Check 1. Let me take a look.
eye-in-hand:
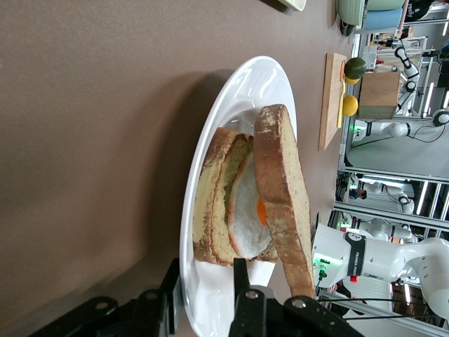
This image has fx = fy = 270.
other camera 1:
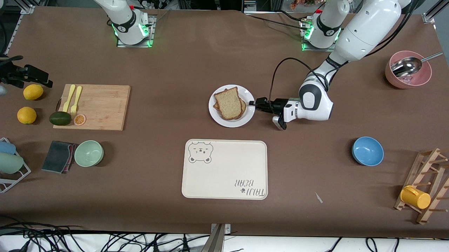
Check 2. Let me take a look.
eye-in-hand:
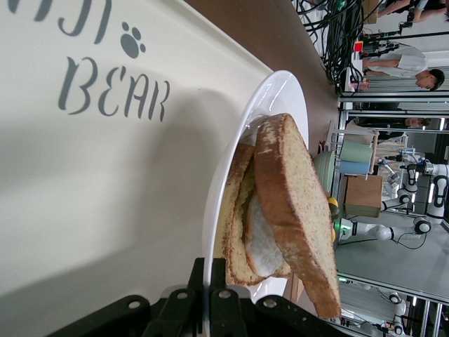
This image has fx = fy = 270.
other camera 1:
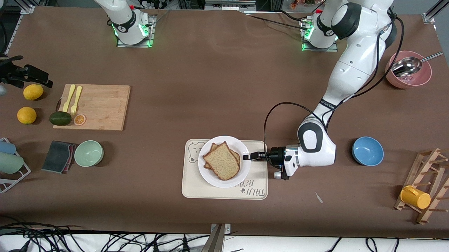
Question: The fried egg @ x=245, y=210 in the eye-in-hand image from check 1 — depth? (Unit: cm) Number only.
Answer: 20.5

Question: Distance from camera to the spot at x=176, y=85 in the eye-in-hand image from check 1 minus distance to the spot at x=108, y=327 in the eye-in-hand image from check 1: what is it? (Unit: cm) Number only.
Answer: 5.5

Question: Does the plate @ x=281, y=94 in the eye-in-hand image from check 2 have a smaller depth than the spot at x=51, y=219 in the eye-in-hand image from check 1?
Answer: no

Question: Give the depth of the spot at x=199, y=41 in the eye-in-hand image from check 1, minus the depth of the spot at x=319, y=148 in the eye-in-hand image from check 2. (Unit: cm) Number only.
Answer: -69.2

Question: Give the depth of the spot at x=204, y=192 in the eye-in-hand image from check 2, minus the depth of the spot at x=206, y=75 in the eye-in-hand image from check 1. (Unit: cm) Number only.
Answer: 7.4

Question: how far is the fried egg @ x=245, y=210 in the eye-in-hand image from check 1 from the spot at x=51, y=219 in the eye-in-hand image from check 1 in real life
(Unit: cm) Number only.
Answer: 13.1

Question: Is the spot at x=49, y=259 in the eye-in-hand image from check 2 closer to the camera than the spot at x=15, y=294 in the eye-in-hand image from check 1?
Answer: no

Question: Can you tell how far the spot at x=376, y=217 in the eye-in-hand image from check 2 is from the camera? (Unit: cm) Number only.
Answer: 256.5

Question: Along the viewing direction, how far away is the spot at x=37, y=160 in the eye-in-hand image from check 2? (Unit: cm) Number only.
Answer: 12.4

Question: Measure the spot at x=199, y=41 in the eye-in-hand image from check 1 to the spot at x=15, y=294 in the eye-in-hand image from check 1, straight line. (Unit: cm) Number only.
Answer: 16.0

